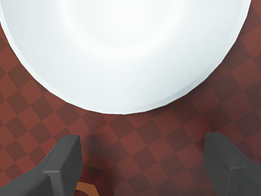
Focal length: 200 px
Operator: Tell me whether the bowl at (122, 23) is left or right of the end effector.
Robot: Left.
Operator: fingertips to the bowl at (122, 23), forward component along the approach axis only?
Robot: ~23 mm.
